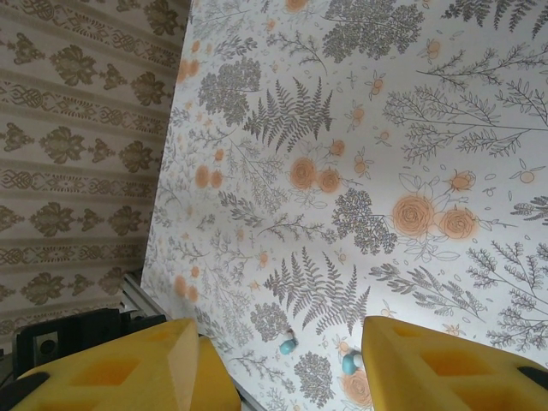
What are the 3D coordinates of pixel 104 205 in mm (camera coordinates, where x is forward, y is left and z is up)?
(686, 354, -1)

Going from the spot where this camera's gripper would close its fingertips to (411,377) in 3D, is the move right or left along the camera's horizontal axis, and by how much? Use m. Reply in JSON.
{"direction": "right", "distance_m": 0.024}

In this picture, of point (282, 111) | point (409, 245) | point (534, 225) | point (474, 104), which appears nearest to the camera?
point (534, 225)

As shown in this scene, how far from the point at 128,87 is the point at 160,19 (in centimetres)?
15.2

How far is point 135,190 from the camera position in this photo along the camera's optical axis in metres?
0.723

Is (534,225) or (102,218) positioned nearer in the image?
(534,225)

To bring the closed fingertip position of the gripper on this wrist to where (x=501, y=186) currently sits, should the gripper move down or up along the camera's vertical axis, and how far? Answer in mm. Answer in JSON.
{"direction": "up", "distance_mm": 52}

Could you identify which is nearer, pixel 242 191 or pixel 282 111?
pixel 282 111

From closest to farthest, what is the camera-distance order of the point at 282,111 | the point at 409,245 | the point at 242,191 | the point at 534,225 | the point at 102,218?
1. the point at 534,225
2. the point at 409,245
3. the point at 282,111
4. the point at 242,191
5. the point at 102,218

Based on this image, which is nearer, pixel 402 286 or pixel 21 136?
pixel 402 286

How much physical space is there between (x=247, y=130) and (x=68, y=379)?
459 mm

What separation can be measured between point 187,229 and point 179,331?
53.0 centimetres

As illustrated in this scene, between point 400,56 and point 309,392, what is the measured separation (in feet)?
1.303

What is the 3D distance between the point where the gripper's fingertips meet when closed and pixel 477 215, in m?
0.266

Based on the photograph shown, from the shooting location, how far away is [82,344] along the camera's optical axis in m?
0.156

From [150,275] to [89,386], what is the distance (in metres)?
0.665

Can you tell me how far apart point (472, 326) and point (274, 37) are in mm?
425

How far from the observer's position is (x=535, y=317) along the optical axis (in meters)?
0.261

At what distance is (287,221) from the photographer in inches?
17.29

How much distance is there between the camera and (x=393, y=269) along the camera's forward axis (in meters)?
0.340

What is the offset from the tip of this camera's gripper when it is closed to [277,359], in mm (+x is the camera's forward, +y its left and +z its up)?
(346, -1, -168)

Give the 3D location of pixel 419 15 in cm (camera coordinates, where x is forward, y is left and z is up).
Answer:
(33.2, -14.4, 19.0)

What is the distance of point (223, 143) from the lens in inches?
21.05

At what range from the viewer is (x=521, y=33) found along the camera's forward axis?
27.5 centimetres

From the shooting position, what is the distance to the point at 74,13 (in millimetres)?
562

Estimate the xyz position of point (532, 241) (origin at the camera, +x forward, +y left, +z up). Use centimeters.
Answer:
(26.5, -20.5, -2.9)

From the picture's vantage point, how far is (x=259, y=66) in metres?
0.486
